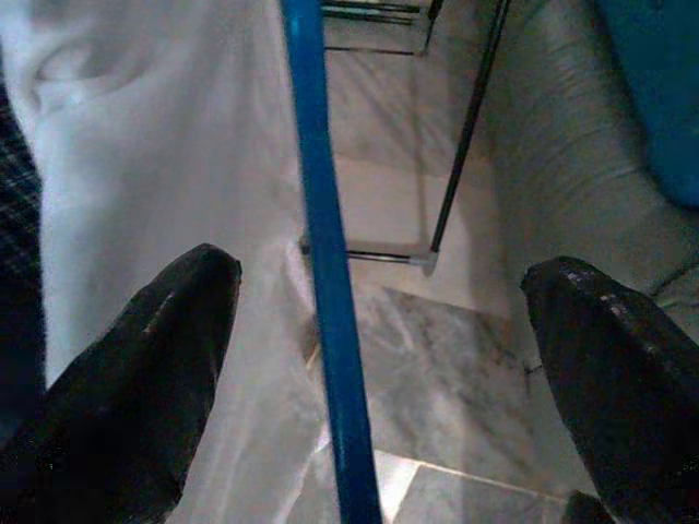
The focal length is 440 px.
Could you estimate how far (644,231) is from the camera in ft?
1.486

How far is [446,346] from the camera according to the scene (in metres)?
0.801

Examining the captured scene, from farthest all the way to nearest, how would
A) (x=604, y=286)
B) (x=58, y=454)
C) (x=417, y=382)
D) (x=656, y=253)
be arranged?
1. (x=417, y=382)
2. (x=656, y=253)
3. (x=604, y=286)
4. (x=58, y=454)

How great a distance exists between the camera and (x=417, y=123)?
3.347 ft

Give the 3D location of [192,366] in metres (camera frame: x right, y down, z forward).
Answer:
(-0.027, 0.019, 0.074)

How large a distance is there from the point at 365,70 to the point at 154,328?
112.7cm

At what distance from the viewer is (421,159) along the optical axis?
3.193 ft

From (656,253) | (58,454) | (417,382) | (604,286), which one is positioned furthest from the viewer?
(417,382)

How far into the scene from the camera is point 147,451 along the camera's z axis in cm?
6.3

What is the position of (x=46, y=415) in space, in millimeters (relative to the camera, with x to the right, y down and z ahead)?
(-39, 20, 55)

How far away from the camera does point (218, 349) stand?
0.086 metres

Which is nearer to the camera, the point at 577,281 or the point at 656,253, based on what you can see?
the point at 577,281

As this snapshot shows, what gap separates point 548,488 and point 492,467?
0.094 meters

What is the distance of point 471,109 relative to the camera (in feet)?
2.192

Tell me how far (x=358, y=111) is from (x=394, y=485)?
0.780 meters

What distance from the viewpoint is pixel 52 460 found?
0.051 meters

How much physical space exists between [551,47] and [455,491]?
684 millimetres

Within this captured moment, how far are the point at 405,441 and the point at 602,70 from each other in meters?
0.608

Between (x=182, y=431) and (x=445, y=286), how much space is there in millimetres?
810

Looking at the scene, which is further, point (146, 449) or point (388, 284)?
point (388, 284)

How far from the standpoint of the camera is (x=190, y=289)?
0.251 feet

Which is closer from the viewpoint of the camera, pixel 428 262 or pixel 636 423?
pixel 636 423

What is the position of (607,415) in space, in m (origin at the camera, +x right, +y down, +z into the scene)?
(0.042, 0.026, 0.071)
